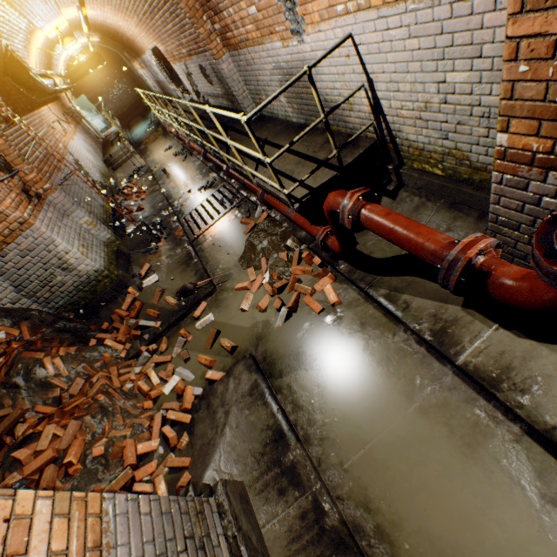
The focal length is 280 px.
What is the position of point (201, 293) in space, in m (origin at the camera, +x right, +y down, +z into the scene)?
(-1.38, 0.27, 4.99)

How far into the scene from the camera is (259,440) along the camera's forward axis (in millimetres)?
2990

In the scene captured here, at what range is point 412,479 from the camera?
2.36 metres

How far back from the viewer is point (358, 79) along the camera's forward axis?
3.22 metres

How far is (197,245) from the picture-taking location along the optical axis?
6293 millimetres

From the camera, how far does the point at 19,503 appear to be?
134 centimetres

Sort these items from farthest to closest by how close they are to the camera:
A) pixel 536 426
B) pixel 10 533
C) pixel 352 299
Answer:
pixel 352 299, pixel 536 426, pixel 10 533

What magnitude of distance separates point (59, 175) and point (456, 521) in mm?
9278

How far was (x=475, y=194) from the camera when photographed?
9.37ft

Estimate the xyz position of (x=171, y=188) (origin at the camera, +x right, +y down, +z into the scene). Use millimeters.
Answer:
(-3556, -3004, 9289)

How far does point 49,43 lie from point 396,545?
1704 cm

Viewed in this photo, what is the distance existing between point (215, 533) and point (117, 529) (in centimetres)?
90

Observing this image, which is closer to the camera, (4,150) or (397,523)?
(397,523)

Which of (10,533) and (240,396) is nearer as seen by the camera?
(10,533)

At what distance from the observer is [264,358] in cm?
375

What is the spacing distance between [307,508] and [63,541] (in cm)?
186

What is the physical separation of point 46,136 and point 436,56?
10007 millimetres

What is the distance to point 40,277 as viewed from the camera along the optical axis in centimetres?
491

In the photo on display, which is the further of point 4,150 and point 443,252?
point 4,150

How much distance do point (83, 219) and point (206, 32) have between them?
4.43 metres

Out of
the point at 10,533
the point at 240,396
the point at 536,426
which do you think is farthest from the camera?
the point at 240,396

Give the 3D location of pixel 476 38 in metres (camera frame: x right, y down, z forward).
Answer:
(1.43, -1.73, 2.01)

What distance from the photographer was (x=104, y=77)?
22078 mm
